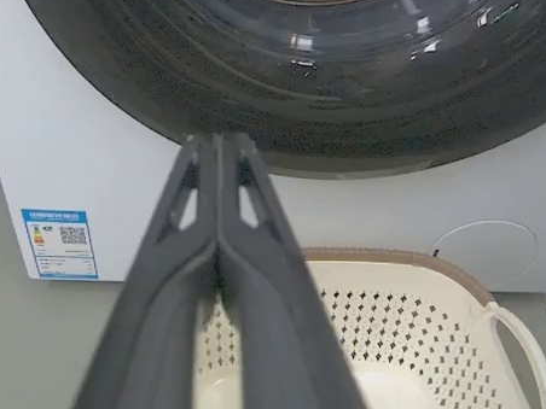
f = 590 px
Q1. Need depth of the spot at (308, 188) from the camera.
Options: 120.7 cm | 59.0 cm
A1. 59.0 cm

Q2. Need depth of the spot at (535, 296) from the camera.
Options: 131.4 cm | 75.7 cm
A2. 75.7 cm

Q3. Need depth of the spot at (511, 130) from the camera.
Options: 19.7 cm | 12.5 cm | 48.2 cm | 30.8 cm
A3. 48.2 cm

Q4. Need depth of the spot at (27, 266) from the camera.
Options: 105.6 cm | 67.1 cm
A4. 67.1 cm

Q5. Need depth of the spot at (54, 53) from the camera.
Options: 47.8 cm | 26.0 cm | 87.7 cm | 14.2 cm
A5. 47.8 cm

Q6. Need depth of the spot at (83, 176) from the camera.
Options: 57.6 cm | 32.5 cm
A6. 57.6 cm

Q7. Say the depth of the spot at (329, 179).
Options: 92.7 cm | 58.4 cm
A7. 58.4 cm

